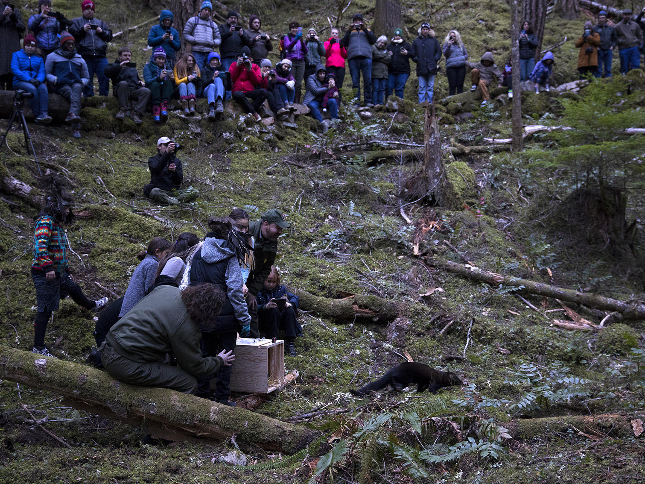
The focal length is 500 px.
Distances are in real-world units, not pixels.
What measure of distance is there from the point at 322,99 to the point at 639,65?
40.0 feet

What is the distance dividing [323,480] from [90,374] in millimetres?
2178

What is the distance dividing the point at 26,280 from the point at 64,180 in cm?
260

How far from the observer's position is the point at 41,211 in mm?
5684

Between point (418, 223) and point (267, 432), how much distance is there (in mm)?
6261

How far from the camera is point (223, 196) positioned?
30.7 feet

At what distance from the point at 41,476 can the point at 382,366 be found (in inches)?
145

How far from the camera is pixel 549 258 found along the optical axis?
943 cm

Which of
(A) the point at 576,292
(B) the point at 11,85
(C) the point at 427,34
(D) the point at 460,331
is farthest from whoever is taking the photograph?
(C) the point at 427,34

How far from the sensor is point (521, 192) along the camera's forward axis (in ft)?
36.9

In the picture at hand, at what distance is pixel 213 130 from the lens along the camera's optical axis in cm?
1115

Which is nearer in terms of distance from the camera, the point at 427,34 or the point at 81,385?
the point at 81,385

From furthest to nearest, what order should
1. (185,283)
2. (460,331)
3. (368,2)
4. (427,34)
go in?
(368,2) > (427,34) > (460,331) > (185,283)

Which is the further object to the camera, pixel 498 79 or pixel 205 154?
pixel 498 79

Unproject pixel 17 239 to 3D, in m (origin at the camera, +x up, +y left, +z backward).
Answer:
(0.04, 4.26, -7.03)

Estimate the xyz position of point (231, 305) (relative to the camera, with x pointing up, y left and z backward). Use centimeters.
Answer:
(-61, 87, -477)

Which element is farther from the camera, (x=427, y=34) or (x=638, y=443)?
(x=427, y=34)

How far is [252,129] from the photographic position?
11493 mm

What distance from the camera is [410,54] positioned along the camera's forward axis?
14125 mm

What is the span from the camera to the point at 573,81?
16064mm

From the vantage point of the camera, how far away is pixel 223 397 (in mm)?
4691

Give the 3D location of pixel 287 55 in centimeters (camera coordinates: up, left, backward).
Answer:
(474, 88, -1266)

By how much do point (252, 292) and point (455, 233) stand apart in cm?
508
